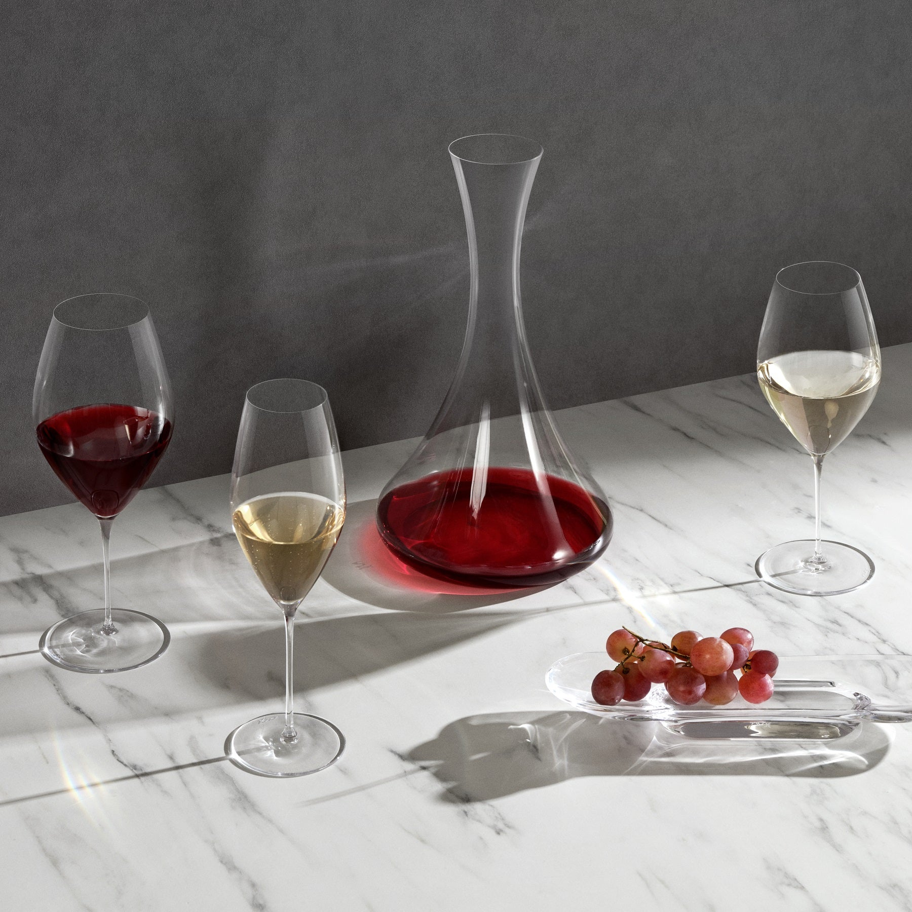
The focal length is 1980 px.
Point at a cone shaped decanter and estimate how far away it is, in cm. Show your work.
Position in the image: (493, 419)
Edges: (493, 134), (493, 583)
Apparent span = 583 − 134 = 449 px
Real span ≈ 32.0 cm
Distance = focal length × real span / apparent span = 1980 × 32.0 / 449 = 141.1 cm
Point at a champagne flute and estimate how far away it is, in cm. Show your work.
Position in the image: (286, 549)
Edges: (286, 773), (288, 379)
Apparent span = √((288 − 286)² + (773 − 379)²) = 394 px
Real span ≈ 22.7 cm
Distance = focal length × real span / apparent span = 1980 × 22.7 / 394 = 114.1 cm
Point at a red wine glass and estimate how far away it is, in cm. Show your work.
Position in the image: (103, 453)
Edges: (100, 295), (103, 672)
Apparent span = √((103 − 100)² + (672 − 295)²) = 377 px
Real span ≈ 24.1 cm
Distance = focal length × real span / apparent span = 1980 × 24.1 / 377 = 126.6 cm
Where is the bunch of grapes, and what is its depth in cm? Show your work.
Position in the image: (687, 668)
Edges: (596, 675), (778, 666)
Apparent span = √((778 − 596)² + (675 − 666)²) = 182 px
Real span ≈ 11.3 cm
Distance = focal length × real span / apparent span = 1980 × 11.3 / 182 = 122.9 cm
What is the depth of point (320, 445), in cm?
113.3
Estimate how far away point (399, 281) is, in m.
1.544
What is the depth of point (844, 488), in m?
1.536
